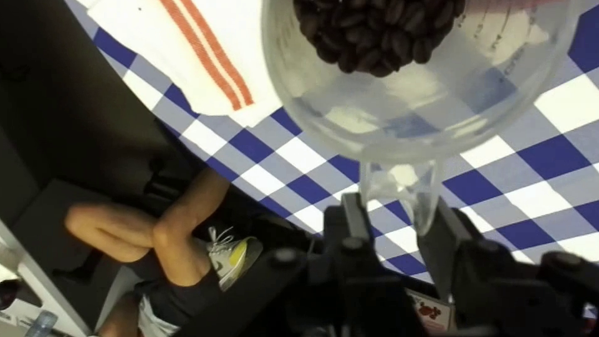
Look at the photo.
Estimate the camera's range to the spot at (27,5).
138.4 cm

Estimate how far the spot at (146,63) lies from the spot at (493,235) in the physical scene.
40.8 cm

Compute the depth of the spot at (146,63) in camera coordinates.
46.6 cm

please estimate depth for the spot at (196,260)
123.3 cm

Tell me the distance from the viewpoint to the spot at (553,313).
9.4 cm

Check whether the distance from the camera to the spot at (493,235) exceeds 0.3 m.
yes

